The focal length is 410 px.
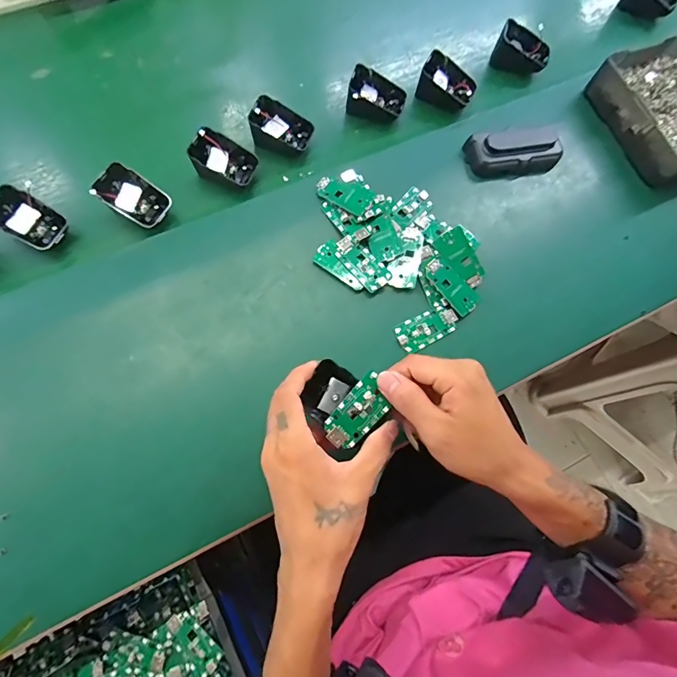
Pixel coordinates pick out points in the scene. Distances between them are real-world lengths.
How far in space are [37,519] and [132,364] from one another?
0.480 feet

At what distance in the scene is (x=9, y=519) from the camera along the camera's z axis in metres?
0.330

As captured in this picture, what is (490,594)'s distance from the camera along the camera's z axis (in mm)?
427

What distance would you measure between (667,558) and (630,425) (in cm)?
117.5

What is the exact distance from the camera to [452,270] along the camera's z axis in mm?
429

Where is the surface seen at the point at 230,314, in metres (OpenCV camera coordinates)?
(-0.108, -0.024, 0.397)

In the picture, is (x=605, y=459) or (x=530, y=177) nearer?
(x=530, y=177)

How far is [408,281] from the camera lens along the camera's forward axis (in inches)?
16.62

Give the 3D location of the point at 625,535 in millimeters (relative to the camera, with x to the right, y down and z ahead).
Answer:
(208, 143, 309)

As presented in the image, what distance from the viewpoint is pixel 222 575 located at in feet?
1.461

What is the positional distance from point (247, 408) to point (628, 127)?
55.0 cm

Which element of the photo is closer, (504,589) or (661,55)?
(504,589)

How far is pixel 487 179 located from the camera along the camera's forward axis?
47.0cm

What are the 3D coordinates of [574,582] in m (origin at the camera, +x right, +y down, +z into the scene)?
(0.161, 0.168, 0.290)

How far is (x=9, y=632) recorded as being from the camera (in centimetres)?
30.8

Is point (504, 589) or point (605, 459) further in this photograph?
point (605, 459)

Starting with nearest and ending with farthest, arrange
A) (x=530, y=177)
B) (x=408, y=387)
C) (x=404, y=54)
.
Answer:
1. (x=408, y=387)
2. (x=530, y=177)
3. (x=404, y=54)

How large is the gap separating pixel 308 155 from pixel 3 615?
20.32 inches

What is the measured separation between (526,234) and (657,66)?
285 mm

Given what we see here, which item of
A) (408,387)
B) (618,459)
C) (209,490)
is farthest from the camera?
(618,459)

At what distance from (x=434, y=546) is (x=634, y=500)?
89.8cm

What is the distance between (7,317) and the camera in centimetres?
38.2

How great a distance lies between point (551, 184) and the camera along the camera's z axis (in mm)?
483
